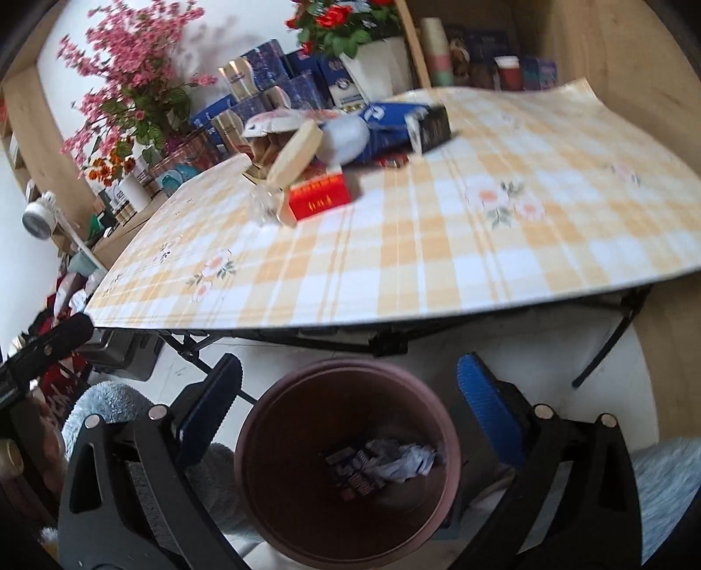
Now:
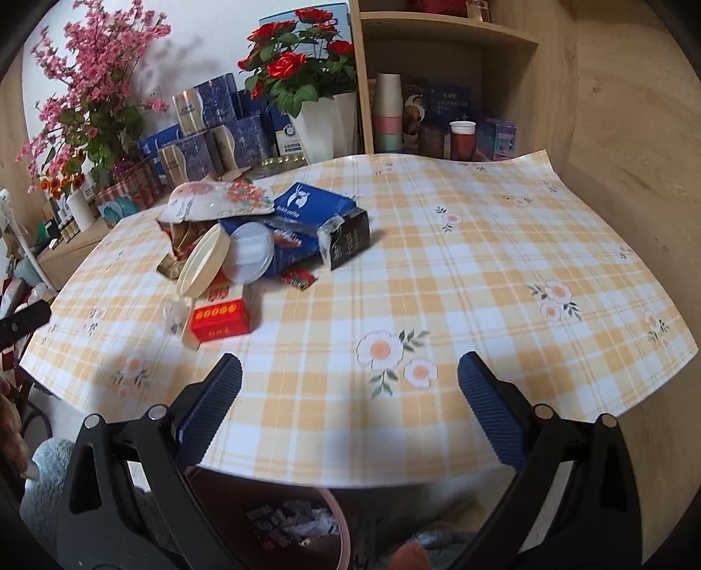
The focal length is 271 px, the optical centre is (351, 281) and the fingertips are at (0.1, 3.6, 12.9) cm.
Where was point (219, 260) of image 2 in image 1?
[313, 146]
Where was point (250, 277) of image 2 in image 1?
[348, 156]
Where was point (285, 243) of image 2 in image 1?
[376, 132]
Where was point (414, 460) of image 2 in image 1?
[551, 275]
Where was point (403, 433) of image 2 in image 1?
[532, 253]
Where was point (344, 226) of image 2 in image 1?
[429, 117]
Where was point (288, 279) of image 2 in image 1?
[383, 161]
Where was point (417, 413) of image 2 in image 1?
[539, 238]
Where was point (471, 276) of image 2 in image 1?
[547, 153]
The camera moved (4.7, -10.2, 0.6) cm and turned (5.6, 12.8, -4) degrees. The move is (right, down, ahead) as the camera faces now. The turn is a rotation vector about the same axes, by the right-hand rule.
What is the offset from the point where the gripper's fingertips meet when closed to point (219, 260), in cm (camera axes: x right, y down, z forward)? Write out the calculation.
In image 1: (313, 146)
Lens distortion: too large to triangulate
Depth by eye ≈ 24.3 cm
Right of the camera ≈ -13.0 cm
Down from the camera ≈ -2.0 cm
From the fingertips = (right, down, depth) − fingertips = (-13.0, -2.0, 24.3) − (0.1, 3.6, 12.9) = (-13.1, -5.6, 11.4) cm
Is that point where the fingertips would close? no
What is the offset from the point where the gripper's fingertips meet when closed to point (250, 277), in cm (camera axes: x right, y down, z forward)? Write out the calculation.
In image 1: (348, 156)
Lens distortion: too large to triangulate
Depth by eye ≈ 25.4 cm
Right of the camera ≈ -10.0 cm
Down from the camera ≈ -0.4 cm
From the fingertips = (right, down, depth) − fingertips = (-10.0, -0.4, 25.4) − (0.1, 3.6, 12.9) = (-10.1, -4.0, 12.5) cm
Is that point where the fingertips would close? no
